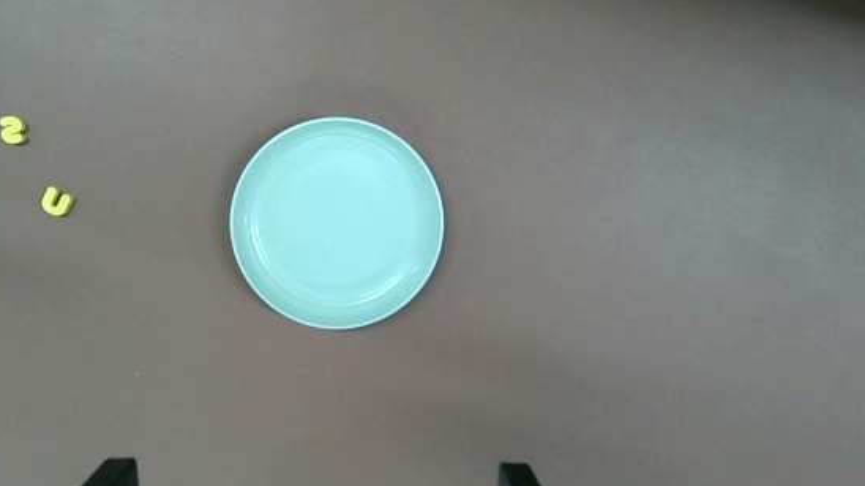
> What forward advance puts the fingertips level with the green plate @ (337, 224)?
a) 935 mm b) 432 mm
b) 432 mm
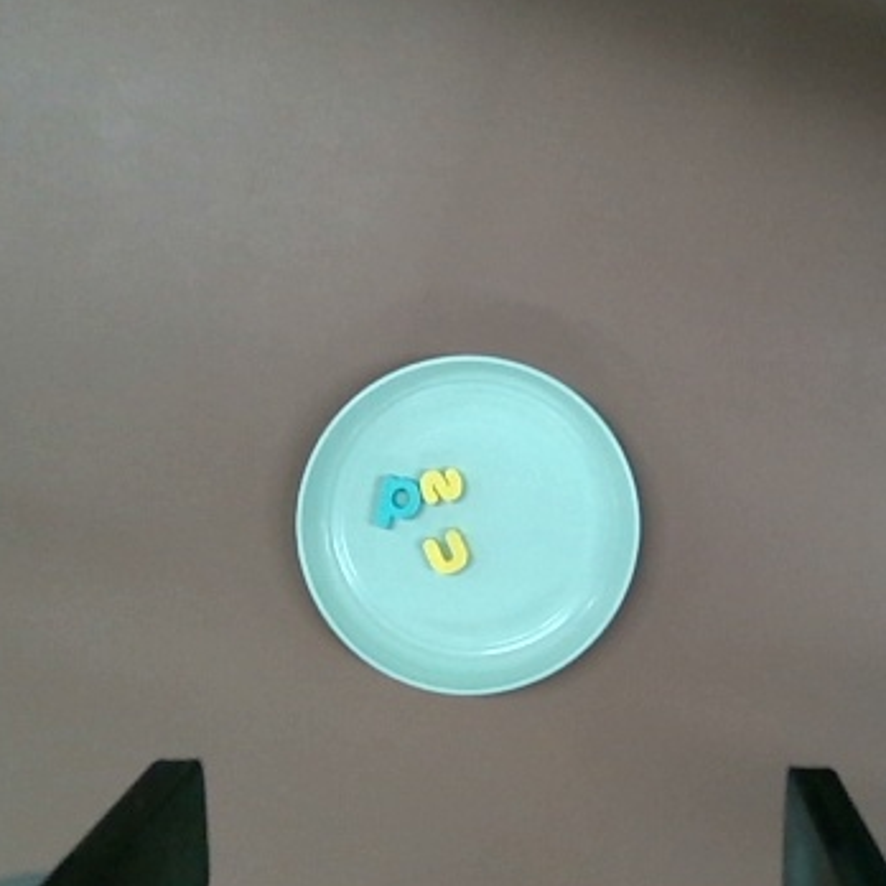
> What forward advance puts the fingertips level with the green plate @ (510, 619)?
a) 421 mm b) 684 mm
a) 421 mm
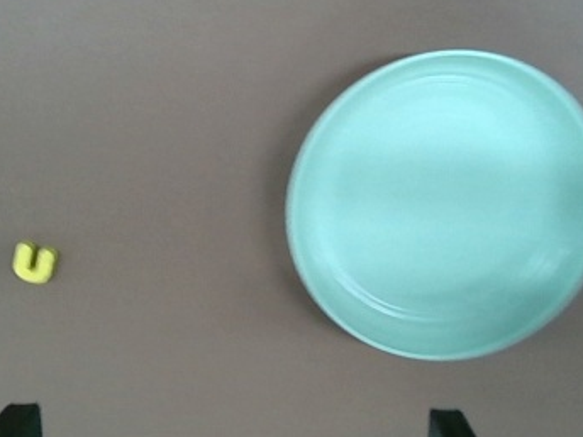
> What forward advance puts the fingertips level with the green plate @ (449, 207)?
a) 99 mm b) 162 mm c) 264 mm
c) 264 mm
